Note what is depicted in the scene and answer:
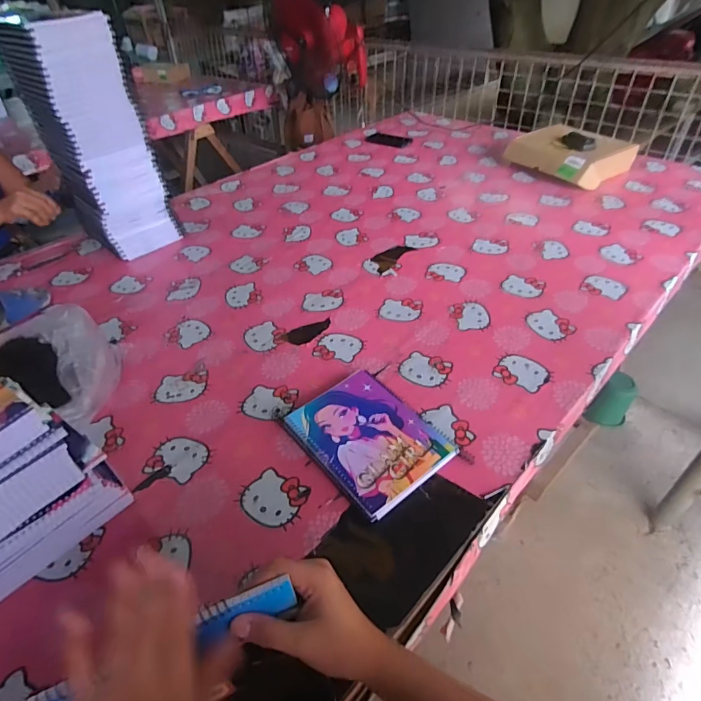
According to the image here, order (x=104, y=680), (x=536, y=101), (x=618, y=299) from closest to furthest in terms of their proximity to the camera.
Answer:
(x=104, y=680), (x=618, y=299), (x=536, y=101)

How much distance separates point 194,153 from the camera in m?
2.540

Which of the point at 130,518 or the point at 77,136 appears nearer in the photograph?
the point at 130,518

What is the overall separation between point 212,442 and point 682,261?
102.4 cm

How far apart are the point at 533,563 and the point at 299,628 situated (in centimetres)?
124.4

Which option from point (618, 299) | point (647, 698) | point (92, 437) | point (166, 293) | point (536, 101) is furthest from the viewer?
point (536, 101)

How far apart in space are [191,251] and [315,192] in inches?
17.14

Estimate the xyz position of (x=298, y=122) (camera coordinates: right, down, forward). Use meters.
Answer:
(-0.289, -1.263, 2.454)

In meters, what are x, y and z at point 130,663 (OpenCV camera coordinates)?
(-0.144, 0.205, 0.291)

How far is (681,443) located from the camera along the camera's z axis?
65.56 inches

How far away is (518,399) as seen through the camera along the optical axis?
689mm

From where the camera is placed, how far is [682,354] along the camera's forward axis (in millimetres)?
1546

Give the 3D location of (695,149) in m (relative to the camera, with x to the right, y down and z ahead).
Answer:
(1.096, -0.640, 1.408)

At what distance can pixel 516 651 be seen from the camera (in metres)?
1.191

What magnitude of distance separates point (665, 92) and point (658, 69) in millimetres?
72

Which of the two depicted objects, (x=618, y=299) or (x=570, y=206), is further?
(x=570, y=206)

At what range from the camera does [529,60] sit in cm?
160.3

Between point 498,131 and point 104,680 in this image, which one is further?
point 498,131

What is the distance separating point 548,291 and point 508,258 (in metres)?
0.146

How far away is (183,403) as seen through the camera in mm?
724

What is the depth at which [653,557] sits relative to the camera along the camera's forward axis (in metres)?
1.384

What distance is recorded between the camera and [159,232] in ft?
3.659

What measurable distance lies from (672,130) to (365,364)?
4.591ft
